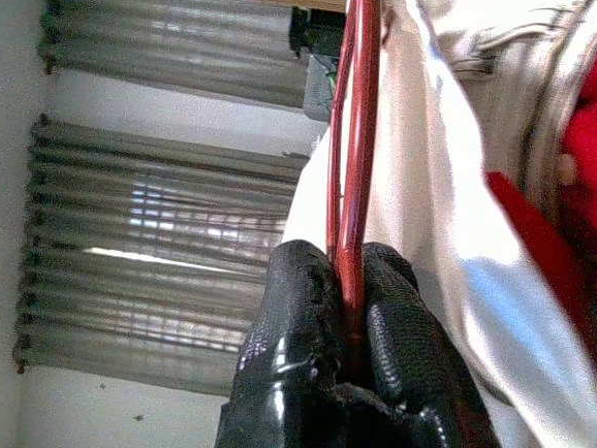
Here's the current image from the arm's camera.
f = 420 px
Is it more than 3.3 cm from the camera to the surface at [323, 274]?
Yes.
i need the depth for the surface at [522, 116]
Give it in centimeters. No need to be exact.
Approx. 16 cm.
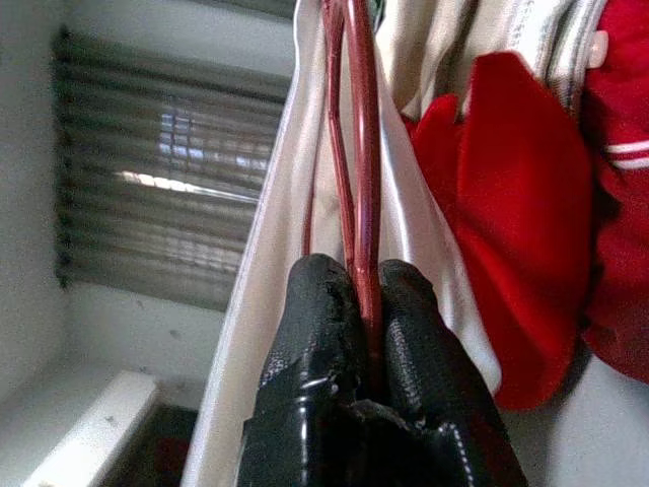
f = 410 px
Is it more than 10 cm from the camera to the surface at [480, 393]?
No.
i need the depth for the surface at [405, 334]
Give it in centimeters. No need to be exact.
Approx. 7 cm.
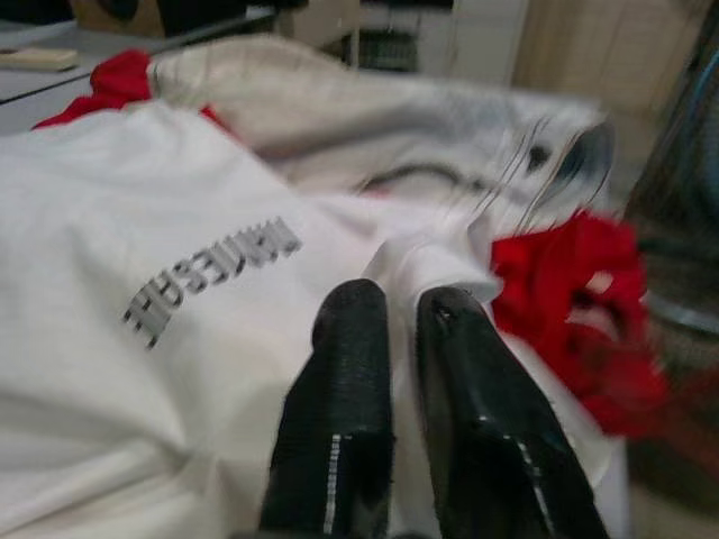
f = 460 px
Is it more than 30 cm from the camera to the white shirt @ [145, 224]?
No.
i need the depth for the surface at [14, 347]
Give it in centimeters. No need to be exact.
Approx. 16 cm.
